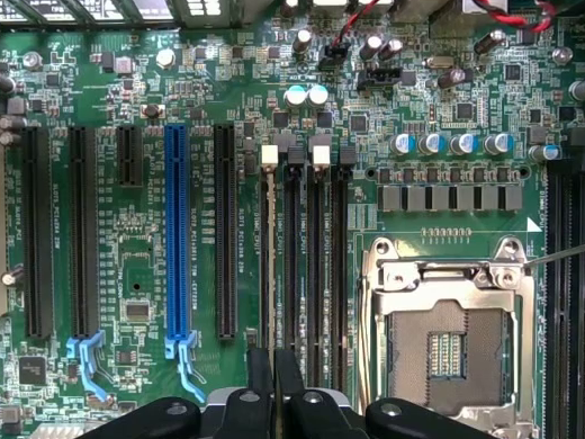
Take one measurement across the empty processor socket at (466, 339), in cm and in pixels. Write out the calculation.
Physical span ≈ 7.3 cm
Opposite edges: (368, 341), (533, 339)
Span in the image = √((533 − 368)² + (341 − 339)²) = 165 px
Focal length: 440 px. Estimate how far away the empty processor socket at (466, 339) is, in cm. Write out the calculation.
Distance = focal length × physical span ÷ span in the image = 440 × 7.3 ÷ 165 = 19.5 cm
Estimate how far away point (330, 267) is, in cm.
19.3
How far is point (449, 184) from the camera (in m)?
0.19
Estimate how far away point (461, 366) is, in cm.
19.3
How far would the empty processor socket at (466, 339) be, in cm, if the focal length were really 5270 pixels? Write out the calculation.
Distance = focal length × physical span ÷ span in the image = 5270 × 7.3 ÷ 165 = 233.2 cm
